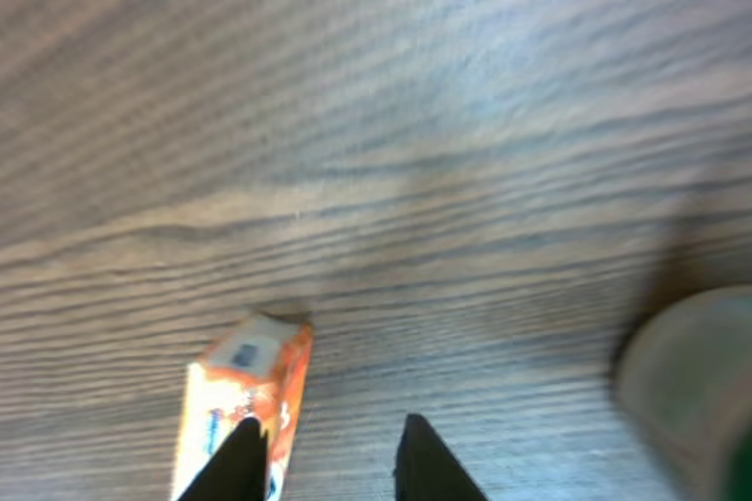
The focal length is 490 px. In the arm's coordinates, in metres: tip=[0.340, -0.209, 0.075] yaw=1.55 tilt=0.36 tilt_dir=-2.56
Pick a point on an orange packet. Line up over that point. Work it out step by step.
Orange packet: pixel (247, 374)
Going straight down, the gripper lands at: (367, 330)
Error right in the picture ≈ -0.026 m
Error up in the picture ≈ -0.001 m
Picture right, in the arm's axes = (cos(yaw), sin(yaw)) = (cos(1.55), sin(1.55)) = (0.021, 1.000)
Picture up, in the arm's axes = (-sin(yaw), cos(yaw)) = (-1.000, 0.021)
Move = error right × picture right + error up × picture up = -0.026 × (0.021, 1.000) + (-0.001) × (-1.000, 0.021) = (0.000, -0.026) m
Target = tip + move = (0.340, -0.209) + (0.000, -0.026) = (0.340, -0.235) m
Distance to move = √(0.000² + (-0.026)²) = 0.026 m
Already lined up (within 0.02 m)? 0.026 ≥ 0.02, so no
